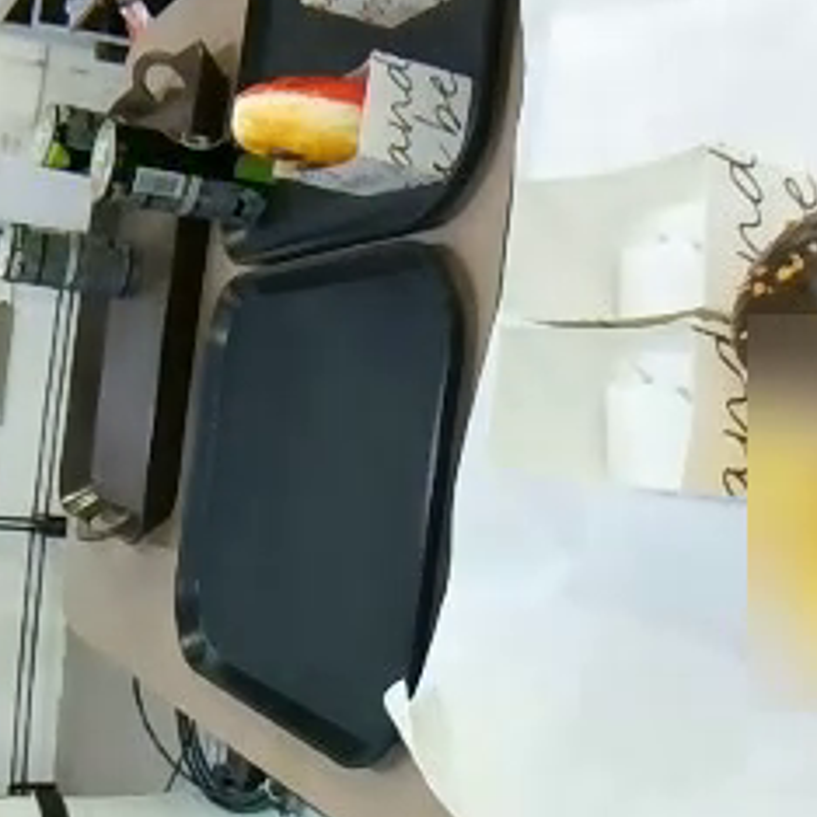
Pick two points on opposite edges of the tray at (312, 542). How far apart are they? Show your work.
Real span ≈ 26.9 cm
Edge pixels: (293, 736), (344, 256)
Span in pixels = √((344 - 293)² + (736 - 256)²) = 483 px
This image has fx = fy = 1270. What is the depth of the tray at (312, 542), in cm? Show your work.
Distance = focal length × real span / span in pixels = 1270 × 26.9 / 483 = 70.7 cm
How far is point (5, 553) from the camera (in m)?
3.828
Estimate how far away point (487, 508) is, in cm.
49.0
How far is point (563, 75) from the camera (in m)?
0.467
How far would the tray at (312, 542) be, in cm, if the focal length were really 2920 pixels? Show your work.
Distance = focal length × real span / span in pixels = 2920 × 26.9 / 483 = 162.6 cm
